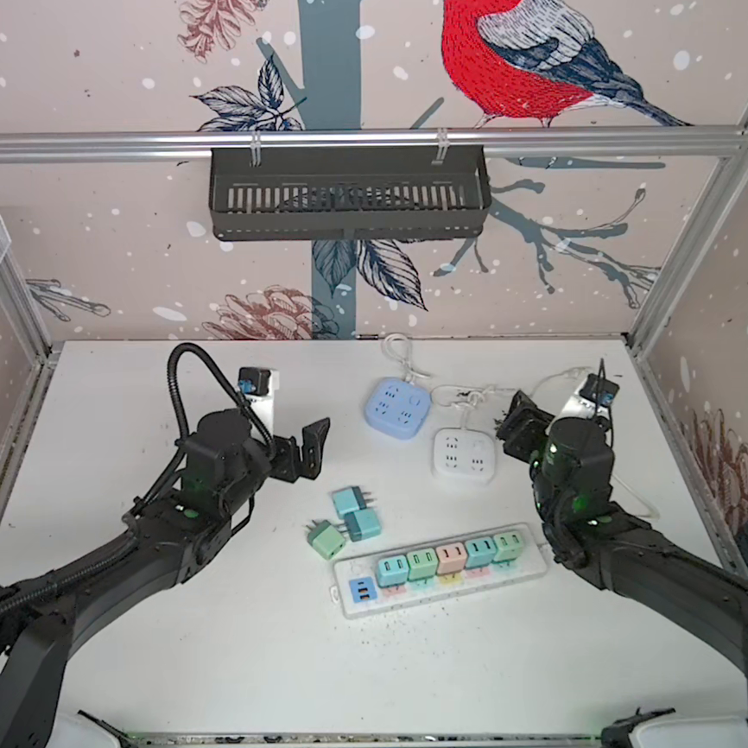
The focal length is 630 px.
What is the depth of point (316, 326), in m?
1.257
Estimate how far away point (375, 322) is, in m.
1.246
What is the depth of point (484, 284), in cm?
118.7
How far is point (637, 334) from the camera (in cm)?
123.9
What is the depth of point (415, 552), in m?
0.872
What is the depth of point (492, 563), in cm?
89.7
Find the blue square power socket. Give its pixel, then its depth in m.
(394, 406), 1.089 m
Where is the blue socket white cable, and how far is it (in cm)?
(408, 370), 116.5 cm
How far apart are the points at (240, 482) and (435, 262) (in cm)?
65.7
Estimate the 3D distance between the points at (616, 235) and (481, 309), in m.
0.263
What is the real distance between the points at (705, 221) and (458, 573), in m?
0.713
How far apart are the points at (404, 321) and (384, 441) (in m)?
0.285
